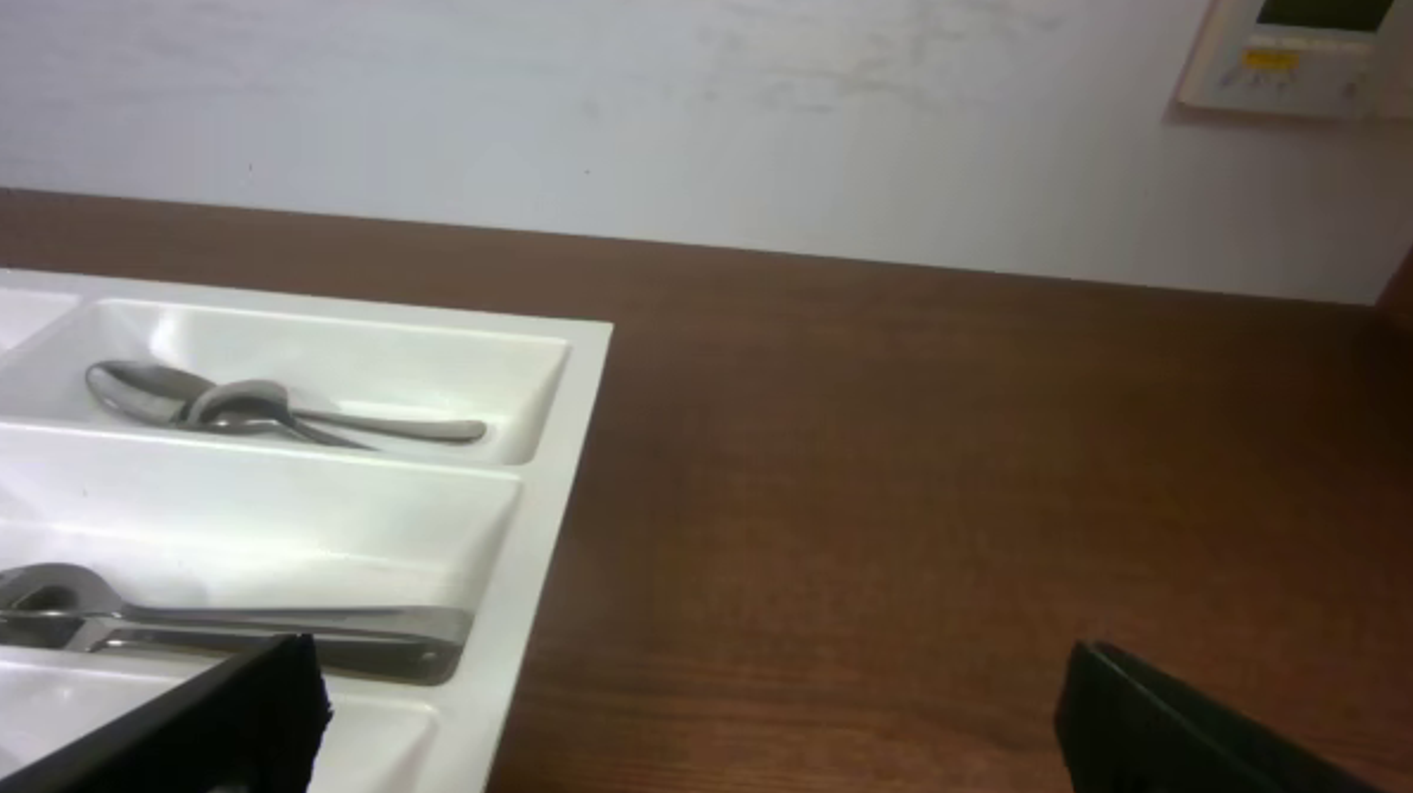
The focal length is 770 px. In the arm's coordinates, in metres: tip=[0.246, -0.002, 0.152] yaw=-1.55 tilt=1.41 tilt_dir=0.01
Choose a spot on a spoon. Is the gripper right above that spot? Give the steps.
Spoon: at (129, 385)
Spot straight below the gripper: below the picture
Offset right in the picture: about -0.263 m
Offset up in the picture: about 0.252 m
Picture right, in the arm's axes = (cos(yaw), sin(yaw)) = (cos(-1.55), sin(-1.55)) = (0.021, -1.000)
Picture up, in the arm's axes = (-sin(yaw), cos(yaw)) = (1.000, 0.021)
Move = offset right * picture right + offset up * picture up = -0.263 * (0.021, -1.000) + 0.252 * (1.000, 0.021) = (0.246, 0.268) m
Target = tip + move = (0.246, -0.002) + (0.246, 0.268) = (0.492, 0.266) m
Length of the move = sqrt(0.246^2 + 0.268^2) = 0.364 m
Lined up (within 0.02 m)? 0.364 >= 0.02, so no
